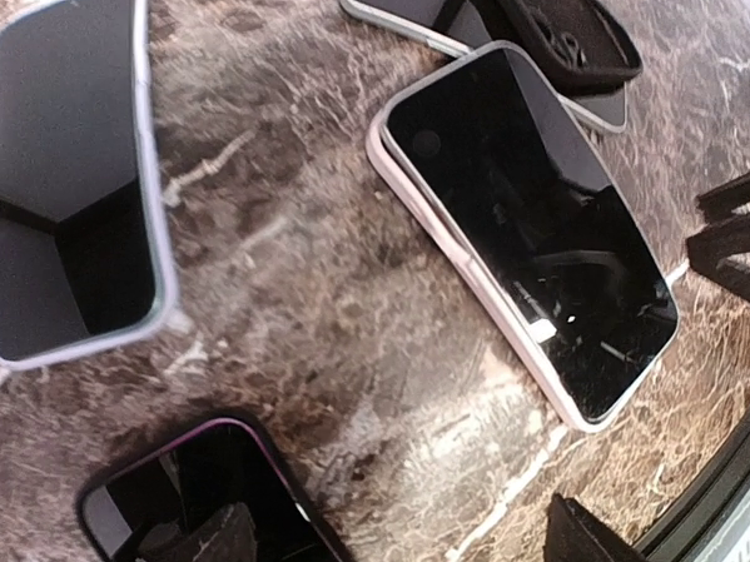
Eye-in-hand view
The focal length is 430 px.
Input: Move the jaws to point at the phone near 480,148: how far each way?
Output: 2.9 cm to the right, then 7.8 cm up
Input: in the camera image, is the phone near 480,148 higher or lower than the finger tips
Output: higher
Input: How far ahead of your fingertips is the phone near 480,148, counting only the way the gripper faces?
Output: 9.0 cm
